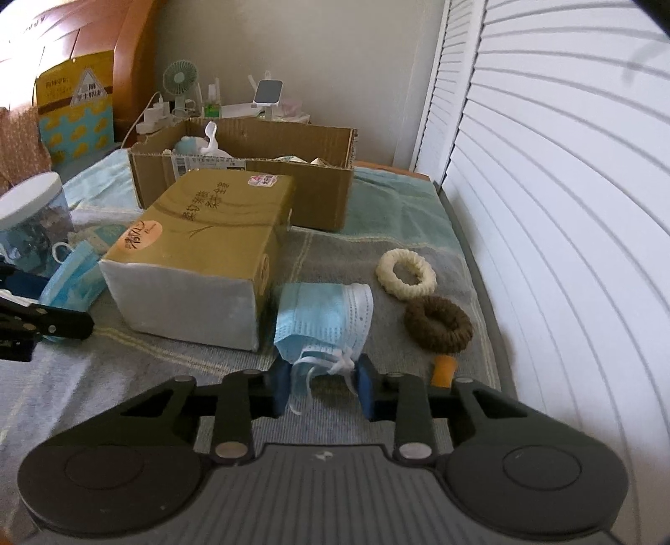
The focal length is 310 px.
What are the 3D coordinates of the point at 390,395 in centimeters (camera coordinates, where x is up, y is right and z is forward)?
(-3.3, 2.0, 9.0)

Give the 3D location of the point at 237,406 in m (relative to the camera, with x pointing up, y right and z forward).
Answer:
(-0.030, -0.022, 0.074)

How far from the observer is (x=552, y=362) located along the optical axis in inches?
6.01

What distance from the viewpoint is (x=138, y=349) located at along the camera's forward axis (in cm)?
17.0

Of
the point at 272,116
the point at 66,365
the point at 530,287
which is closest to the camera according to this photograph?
the point at 66,365

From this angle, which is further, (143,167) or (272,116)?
(272,116)

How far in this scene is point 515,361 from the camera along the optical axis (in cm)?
19.5

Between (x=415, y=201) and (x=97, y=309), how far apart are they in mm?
352

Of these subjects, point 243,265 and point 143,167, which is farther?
point 143,167

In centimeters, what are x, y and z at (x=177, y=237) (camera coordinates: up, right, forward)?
(2.8, -8.2, 16.0)

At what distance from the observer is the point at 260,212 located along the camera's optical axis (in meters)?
0.187

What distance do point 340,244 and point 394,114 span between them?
0.779 metres

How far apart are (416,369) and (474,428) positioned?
12.1 cm

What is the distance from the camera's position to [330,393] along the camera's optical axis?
16.4 cm

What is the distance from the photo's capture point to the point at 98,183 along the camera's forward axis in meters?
0.346

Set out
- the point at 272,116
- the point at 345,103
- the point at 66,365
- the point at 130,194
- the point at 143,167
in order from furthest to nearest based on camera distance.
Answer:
the point at 345,103, the point at 272,116, the point at 130,194, the point at 143,167, the point at 66,365

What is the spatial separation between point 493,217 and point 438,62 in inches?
26.79

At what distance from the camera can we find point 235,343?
0.176 metres

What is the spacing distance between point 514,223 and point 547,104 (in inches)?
4.31

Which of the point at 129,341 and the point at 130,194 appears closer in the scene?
the point at 129,341

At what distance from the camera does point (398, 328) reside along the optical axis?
20.2 centimetres

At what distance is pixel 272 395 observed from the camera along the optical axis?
0.290 ft

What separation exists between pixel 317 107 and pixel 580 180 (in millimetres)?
887
